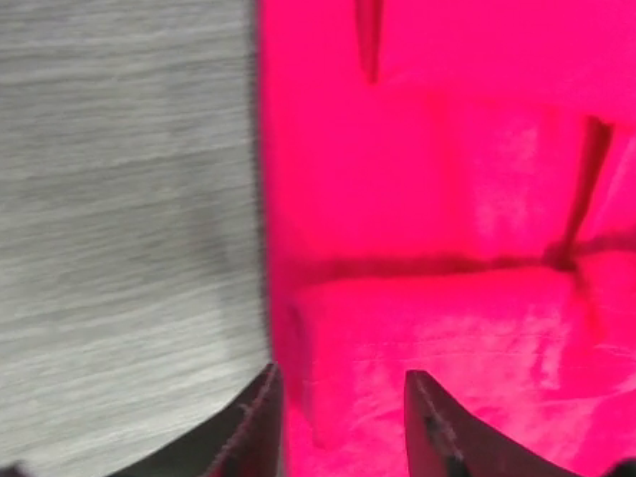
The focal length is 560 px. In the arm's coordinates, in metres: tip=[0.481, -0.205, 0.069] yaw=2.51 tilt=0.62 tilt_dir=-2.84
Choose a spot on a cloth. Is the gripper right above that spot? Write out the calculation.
Cloth: at (512, 174)
Where the gripper would land: (320, 346)
Error right in the image ≈ 0.079 m
Error up in the image ≈ 0.043 m
Image right, in the arm's axes = (cos(yaw), sin(yaw)) = (cos(2.51), sin(2.51)) = (-0.807, 0.590)
Image up, in the arm's axes = (-sin(yaw), cos(yaw)) = (-0.590, -0.807)
Move = error right × image right + error up × image up = 0.079 × (-0.807, 0.590) + 0.043 × (-0.590, -0.807) = (-0.089, 0.012) m
Target = tip + move = (0.481, -0.205) + (-0.089, 0.012) = (0.392, -0.193) m
Distance to move = √((-0.089)² + 0.012²) = 0.090 m
Lined up (within 0.02 m)? 0.090 ≥ 0.02, so no
